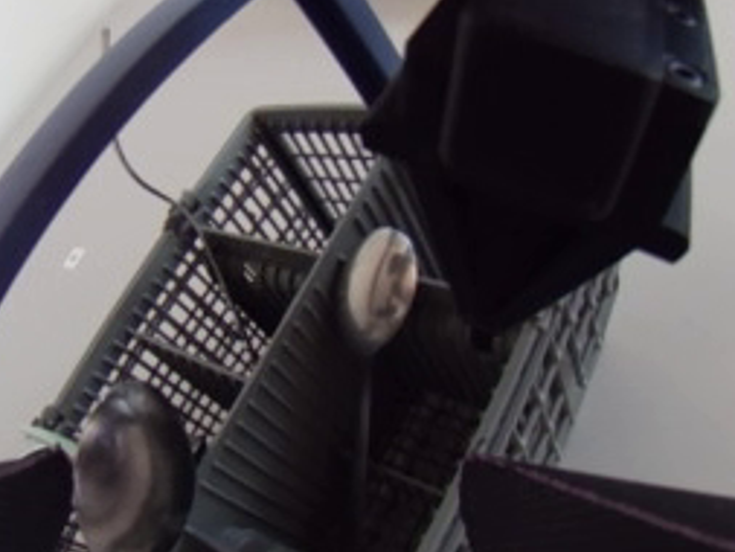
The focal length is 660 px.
Which one is more distant from the lens: the spot at column 509, row 518 or the spot at column 344, row 466? Format: JSON
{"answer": "spot at column 344, row 466"}
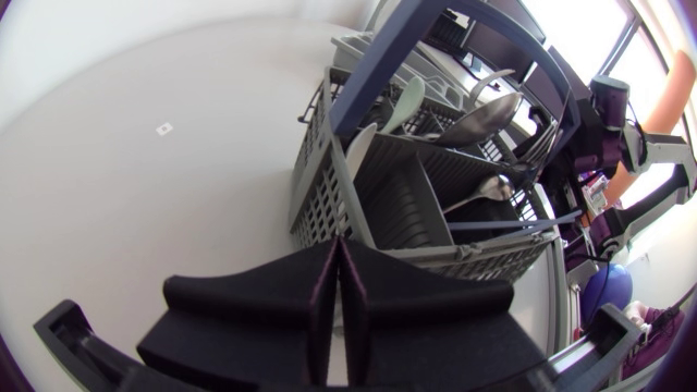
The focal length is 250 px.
Which one is more distant from the lens: the spot at column 132, row 106 or the spot at column 518, row 68? Format: JSON
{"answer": "spot at column 518, row 68"}
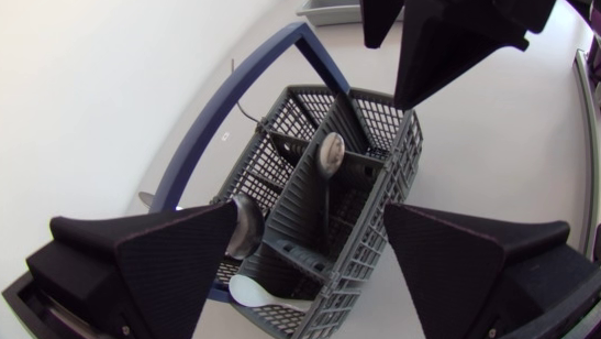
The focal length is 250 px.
Which one is more distant from the lens: the spot at column 169, row 83 or the spot at column 312, row 249? Format: JSON
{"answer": "spot at column 169, row 83"}
